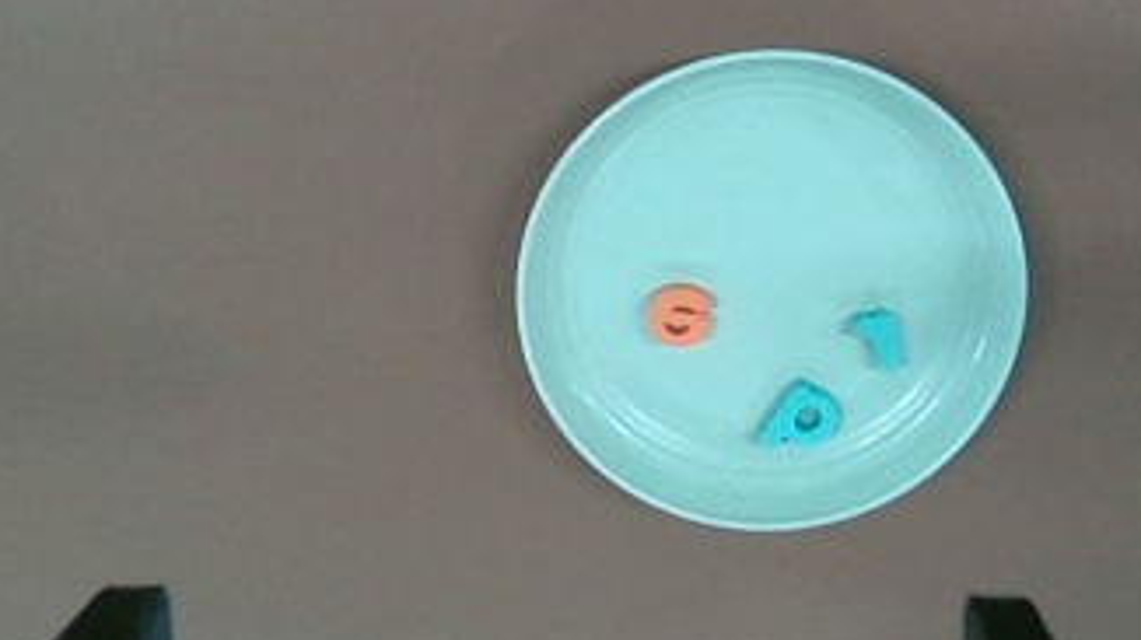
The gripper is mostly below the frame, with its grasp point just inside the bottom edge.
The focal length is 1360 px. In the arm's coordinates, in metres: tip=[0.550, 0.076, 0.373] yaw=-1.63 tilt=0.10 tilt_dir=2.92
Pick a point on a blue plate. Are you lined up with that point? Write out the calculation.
Blue plate: pixel (796, 190)
Going straight down, the gripper lands at: (646, 94)
Gap right in the picture: about 0.058 m
Gap up in the picture: about -0.045 m
Picture right, in the arm's axes = (cos(yaw), sin(yaw)) = (cos(-1.63), sin(-1.63)) = (-0.059, -0.998)
Picture up, in the arm's axes = (-sin(yaw), cos(yaw)) = (0.998, -0.059)
Move = gap right * picture right + gap up * picture up = 0.058 * (-0.059, -0.998) + (-0.045) * (0.998, -0.059) = (-0.048, -0.055) m
New position = tip + move = (0.550, 0.076) + (-0.048, -0.055) = (0.502, 0.021) m
Length of the move = sqrt((-0.048)^2 + (-0.055)^2) = 0.073 m
Lined up (within 0.02 m)? 0.073 >= 0.02, so no
